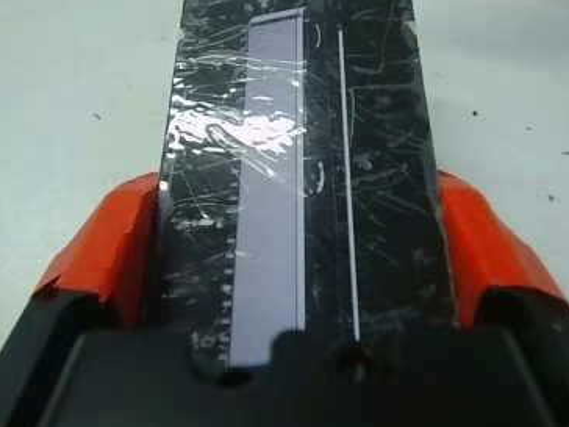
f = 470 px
1. How far does the camera sit from the lid at (293, 147)?
A) 0.052 metres
B) 0.112 metres
C) 0.011 metres
D) 0.024 metres
B)
2. Compare the spot at (222, 301) with the spot at (293, 50): which one is closer to the camera?
A) the spot at (293, 50)
B) the spot at (222, 301)
B)
3. Is the distance from the camera to the spot at (186, 78) smaller than the distance from the camera to the spot at (77, 316)?
A) No
B) Yes
A)
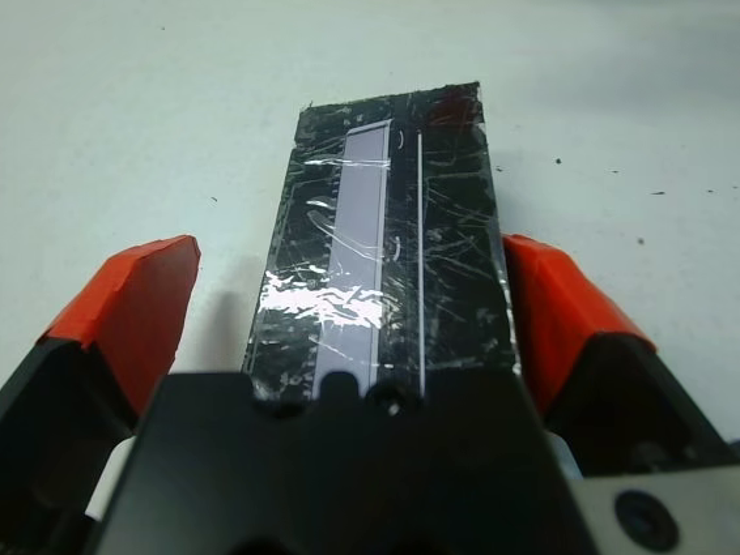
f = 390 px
4. How far does the camera sit from the spot at (117, 354)?
A) 0.047 metres
B) 0.079 metres
C) 0.132 metres
D) 0.221 metres
B)
5. Compare the spot at (426, 222) with the spot at (86, 146): which one is closer to the camera?
A) the spot at (86, 146)
B) the spot at (426, 222)
B)
6. Is the distance from the camera to the spot at (258, 220) smaller than the distance from the camera to the lid at (385, 251)?
A) No
B) Yes
A)
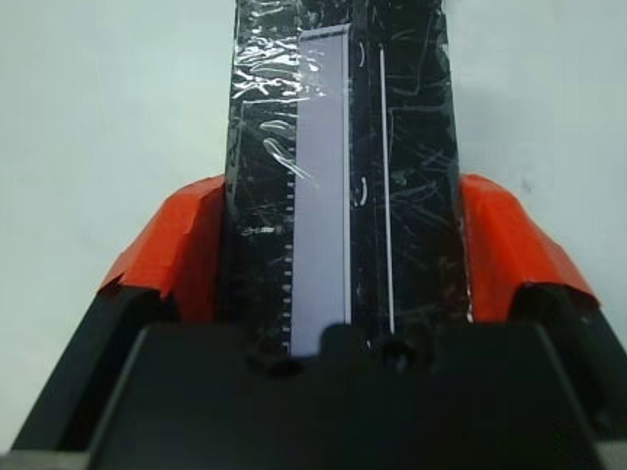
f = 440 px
7. How far does the camera sit from the lid at (340, 124)?
A) 0.051 metres
B) 0.011 metres
C) 0.113 metres
D) 0.023 metres
C)
8. Compare the spot at (173, 247) with the spot at (84, 189): which one is closer to the camera?
A) the spot at (84, 189)
B) the spot at (173, 247)
B)
9. Is the distance from the camera to the spot at (277, 161) smaller than the distance from the camera to the spot at (510, 9)?
A) Yes
B) No
A)
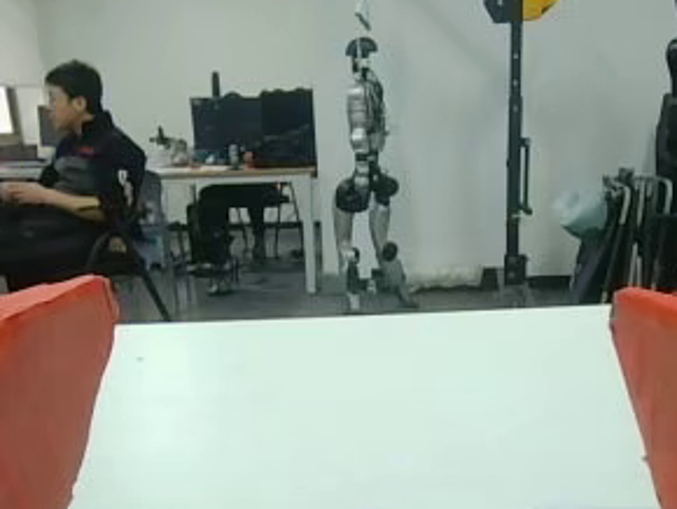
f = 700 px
10. How far does the camera sit from the spot at (421, 475)?
A) 0.691 metres
B) 1.369 metres
C) 0.348 metres
D) 2.713 metres
C)
11. Compare the spot at (10, 31) with the spot at (619, 267): which one is closer to the camera?
A) the spot at (10, 31)
B) the spot at (619, 267)
B)
12. Is the distance from the camera to the spot at (447, 92) smaller than the distance from the camera to the spot at (10, 367)?
A) Yes
B) No
B)
